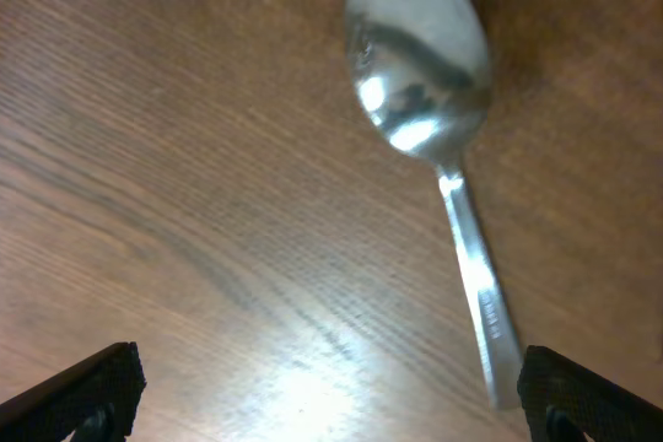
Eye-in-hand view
how much up/down does the arm need to go, in the gripper's own frame, to face the spoon at x=416, y=41 straight on
In centimeters, please. Number only. Positive means up.
Answer:
7.0
How big is the sideways gap from the hand to the spoon at x=416, y=41, and which way (centimeters)? Number only. Positive means right.
Answer:
2.8
Forward distance along the gripper's axis, fingertips to the spoon at x=416, y=41 (centimeters)? Number only.
Answer:
6.4
